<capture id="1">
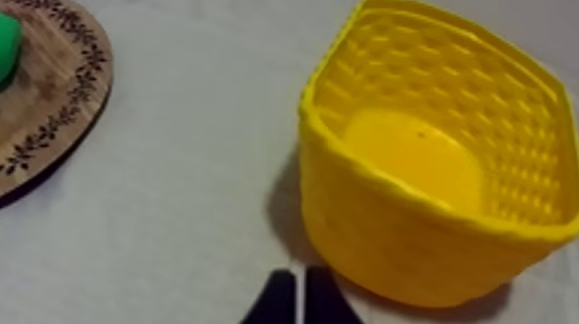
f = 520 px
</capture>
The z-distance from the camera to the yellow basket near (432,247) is 10.1 inches.
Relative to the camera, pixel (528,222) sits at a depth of 12.9 inches.
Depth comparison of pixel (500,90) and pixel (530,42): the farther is pixel (530,42).
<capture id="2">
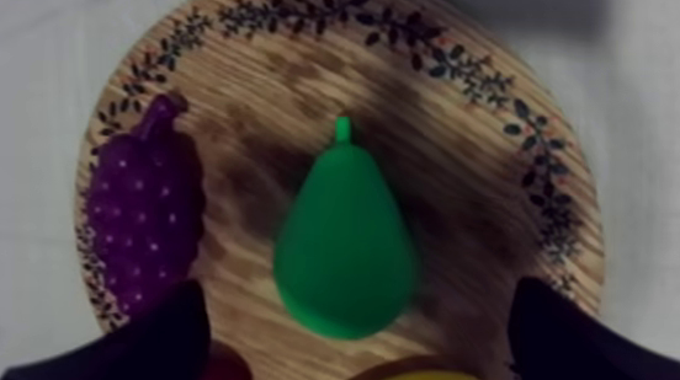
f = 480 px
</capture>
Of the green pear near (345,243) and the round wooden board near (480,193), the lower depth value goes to the green pear.
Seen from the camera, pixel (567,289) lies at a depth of 7.7 inches.
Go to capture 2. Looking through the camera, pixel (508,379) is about 8.4 inches away.
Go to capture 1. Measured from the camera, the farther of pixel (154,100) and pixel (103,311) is pixel (154,100).
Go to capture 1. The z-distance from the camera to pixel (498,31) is 24.3 inches.
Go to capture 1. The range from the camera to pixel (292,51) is 19.2 inches.
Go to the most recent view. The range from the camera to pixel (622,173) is 7.5 inches.
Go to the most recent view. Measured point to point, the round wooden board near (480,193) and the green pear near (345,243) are 2.7 inches apart.
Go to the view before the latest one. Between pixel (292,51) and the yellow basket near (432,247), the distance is 11.1 inches.
